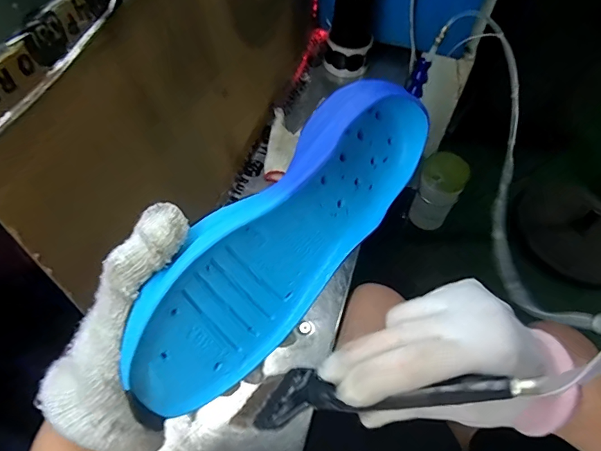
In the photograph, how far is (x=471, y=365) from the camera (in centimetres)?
20.9

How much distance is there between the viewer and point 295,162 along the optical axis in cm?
27.1

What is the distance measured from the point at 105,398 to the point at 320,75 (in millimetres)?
728

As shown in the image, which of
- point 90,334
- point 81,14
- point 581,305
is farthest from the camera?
point 581,305

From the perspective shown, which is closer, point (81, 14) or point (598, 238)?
point (81, 14)

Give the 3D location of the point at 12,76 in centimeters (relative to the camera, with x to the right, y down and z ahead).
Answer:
(-17.0, -8.8, 26.0)

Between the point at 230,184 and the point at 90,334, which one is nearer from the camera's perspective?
the point at 90,334

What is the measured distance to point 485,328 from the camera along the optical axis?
221 mm

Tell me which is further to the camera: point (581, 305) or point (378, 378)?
point (581, 305)

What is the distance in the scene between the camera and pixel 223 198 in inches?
23.98

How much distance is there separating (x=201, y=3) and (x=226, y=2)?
6.7cm

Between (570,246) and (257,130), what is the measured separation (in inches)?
51.63

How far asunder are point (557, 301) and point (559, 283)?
2.36 inches

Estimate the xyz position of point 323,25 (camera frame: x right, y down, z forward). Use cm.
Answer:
(4.4, -37.9, 83.2)

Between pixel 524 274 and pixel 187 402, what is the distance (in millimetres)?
1436

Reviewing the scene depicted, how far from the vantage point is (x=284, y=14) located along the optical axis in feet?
2.17

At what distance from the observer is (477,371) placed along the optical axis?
0.21 m

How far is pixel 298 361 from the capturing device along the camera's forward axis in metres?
0.51

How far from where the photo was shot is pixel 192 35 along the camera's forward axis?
44.5cm

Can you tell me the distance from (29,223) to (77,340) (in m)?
0.11

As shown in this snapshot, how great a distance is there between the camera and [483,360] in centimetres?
21.1

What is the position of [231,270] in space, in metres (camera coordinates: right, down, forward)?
(-0.041, 0.027, 0.264)

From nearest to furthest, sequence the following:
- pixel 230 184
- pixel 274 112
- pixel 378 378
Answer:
1. pixel 378 378
2. pixel 230 184
3. pixel 274 112
